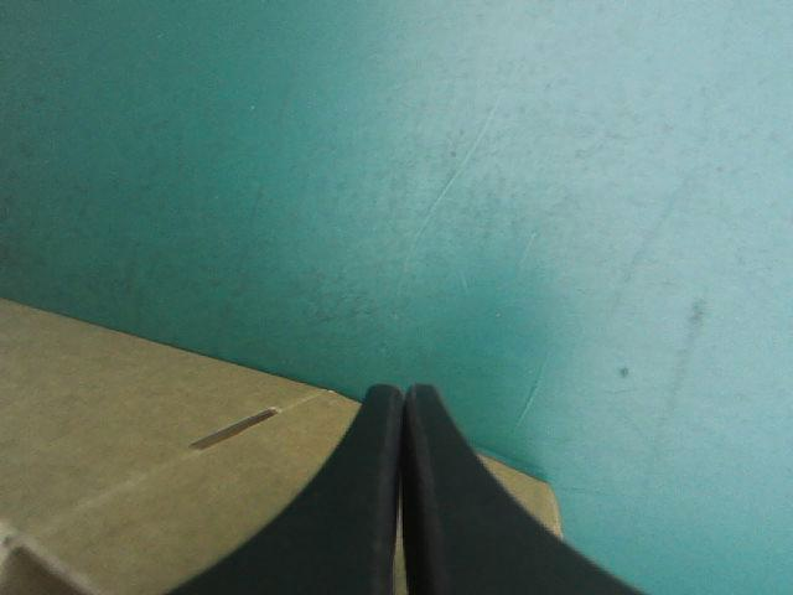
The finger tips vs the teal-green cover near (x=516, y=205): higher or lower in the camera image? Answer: Lower
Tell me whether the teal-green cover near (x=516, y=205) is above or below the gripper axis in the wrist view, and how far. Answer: Up by 6 mm
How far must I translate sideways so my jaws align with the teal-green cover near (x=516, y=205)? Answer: Right by 50 mm
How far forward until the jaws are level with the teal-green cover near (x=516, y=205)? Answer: 151 mm
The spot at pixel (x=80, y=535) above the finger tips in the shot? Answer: No
